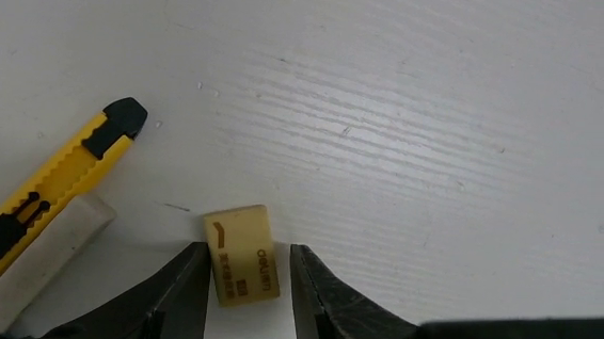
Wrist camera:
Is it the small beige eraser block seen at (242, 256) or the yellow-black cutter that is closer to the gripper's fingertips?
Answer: the small beige eraser block
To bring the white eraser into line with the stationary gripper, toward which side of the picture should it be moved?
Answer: right
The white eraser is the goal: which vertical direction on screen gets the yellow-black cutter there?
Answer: down
